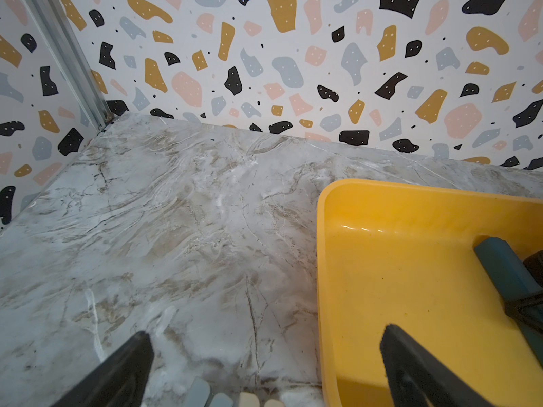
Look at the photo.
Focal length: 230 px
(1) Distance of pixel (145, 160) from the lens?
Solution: roughly 381 millimetres
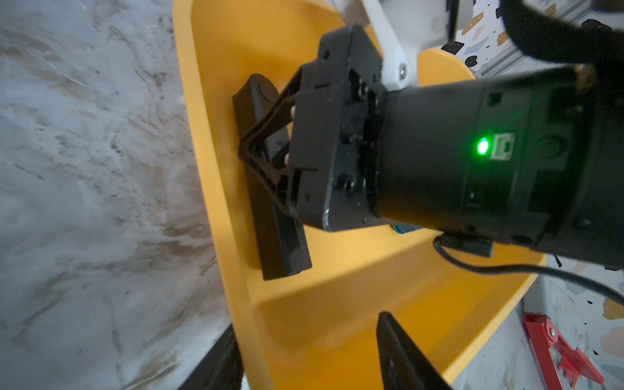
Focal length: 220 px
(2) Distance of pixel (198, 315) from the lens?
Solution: roughly 133 millimetres
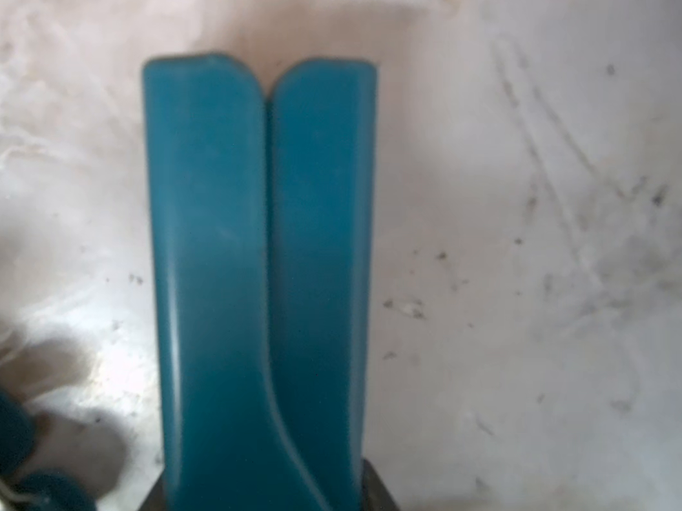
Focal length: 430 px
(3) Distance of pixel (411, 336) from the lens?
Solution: roughly 95 millimetres
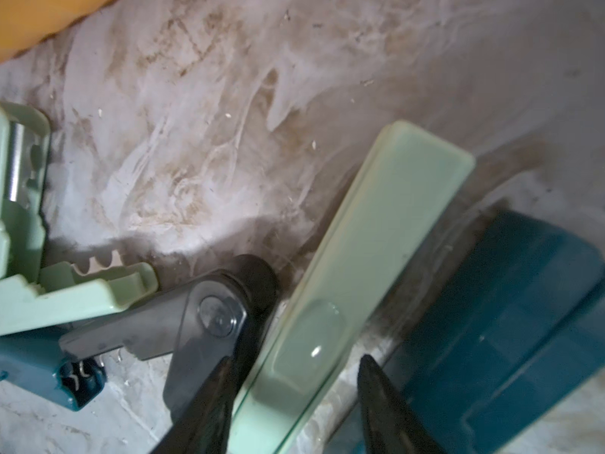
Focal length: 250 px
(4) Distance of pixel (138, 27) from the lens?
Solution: roughly 114 millimetres
